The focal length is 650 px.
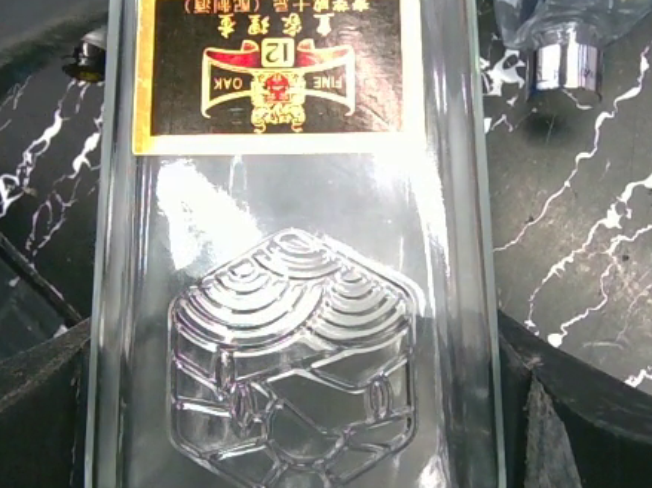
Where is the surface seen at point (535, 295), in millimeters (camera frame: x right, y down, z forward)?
(110, 27, 336)

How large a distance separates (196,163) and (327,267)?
26 mm

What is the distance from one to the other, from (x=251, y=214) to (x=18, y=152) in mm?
408

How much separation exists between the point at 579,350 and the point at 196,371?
27.8cm

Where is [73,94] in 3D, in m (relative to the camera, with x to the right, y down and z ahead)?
(-0.172, -0.102, 0.439)

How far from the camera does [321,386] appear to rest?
95 mm

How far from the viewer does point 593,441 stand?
0.247 feet

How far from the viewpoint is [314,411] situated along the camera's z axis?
9.4cm

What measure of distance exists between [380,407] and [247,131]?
0.151 feet

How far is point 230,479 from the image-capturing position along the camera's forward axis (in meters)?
0.093

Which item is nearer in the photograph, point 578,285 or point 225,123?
point 225,123

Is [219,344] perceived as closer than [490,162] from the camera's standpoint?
Yes

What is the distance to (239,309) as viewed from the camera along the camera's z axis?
9.6 centimetres

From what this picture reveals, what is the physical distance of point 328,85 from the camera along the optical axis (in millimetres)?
100

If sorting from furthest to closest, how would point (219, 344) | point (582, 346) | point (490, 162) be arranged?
1. point (490, 162)
2. point (582, 346)
3. point (219, 344)

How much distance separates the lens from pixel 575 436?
8.1cm

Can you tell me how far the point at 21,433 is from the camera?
0.086m

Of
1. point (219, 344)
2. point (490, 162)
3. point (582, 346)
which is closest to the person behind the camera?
point (219, 344)

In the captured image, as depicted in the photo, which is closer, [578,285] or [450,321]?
[450,321]

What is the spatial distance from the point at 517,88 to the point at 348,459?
301 mm

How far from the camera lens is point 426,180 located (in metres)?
0.099

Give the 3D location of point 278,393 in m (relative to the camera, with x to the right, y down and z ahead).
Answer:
(-0.007, 0.022, 0.094)

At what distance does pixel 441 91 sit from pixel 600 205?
263 millimetres
